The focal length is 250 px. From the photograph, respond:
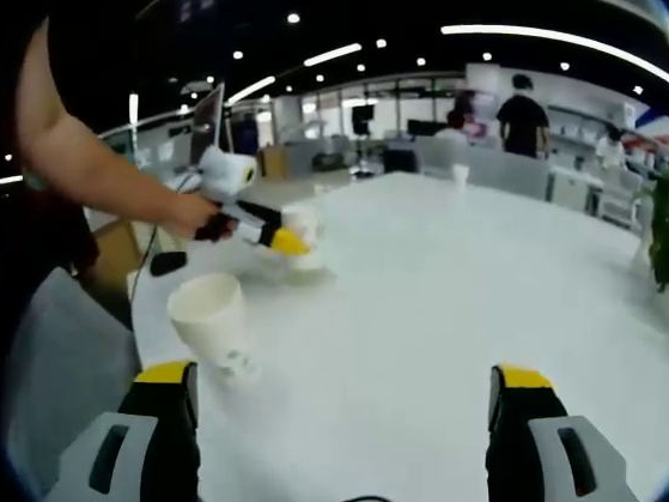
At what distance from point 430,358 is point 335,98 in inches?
265.11

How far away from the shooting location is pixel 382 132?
5.814 metres

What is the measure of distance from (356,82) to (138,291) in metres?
6.694

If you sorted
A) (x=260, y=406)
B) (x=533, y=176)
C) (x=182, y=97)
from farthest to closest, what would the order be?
(x=182, y=97)
(x=533, y=176)
(x=260, y=406)

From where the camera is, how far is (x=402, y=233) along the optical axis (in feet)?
1.797

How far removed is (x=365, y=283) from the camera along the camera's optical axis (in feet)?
1.271

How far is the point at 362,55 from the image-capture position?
14.744 ft

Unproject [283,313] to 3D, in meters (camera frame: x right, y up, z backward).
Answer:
(-0.071, -0.086, -0.337)

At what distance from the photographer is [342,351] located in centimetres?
26.8

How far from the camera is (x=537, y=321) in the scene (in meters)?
0.253

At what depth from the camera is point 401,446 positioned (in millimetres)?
159

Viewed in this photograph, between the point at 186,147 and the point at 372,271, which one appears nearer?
the point at 372,271

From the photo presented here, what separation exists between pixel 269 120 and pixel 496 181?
6074mm

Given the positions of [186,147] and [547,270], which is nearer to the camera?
[547,270]

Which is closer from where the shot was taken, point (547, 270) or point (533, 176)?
point (547, 270)

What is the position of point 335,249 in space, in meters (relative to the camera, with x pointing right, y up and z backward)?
(0.002, 0.002, -0.500)

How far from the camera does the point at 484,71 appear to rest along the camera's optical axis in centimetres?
354.6

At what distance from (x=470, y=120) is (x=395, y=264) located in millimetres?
3075

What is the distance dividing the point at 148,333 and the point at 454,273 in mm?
500

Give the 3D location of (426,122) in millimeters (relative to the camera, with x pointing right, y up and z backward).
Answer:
(2029, 2863, -4842)

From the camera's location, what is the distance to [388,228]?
0.576 metres

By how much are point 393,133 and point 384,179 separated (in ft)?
17.762

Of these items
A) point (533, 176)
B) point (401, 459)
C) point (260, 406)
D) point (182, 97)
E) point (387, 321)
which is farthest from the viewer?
point (182, 97)
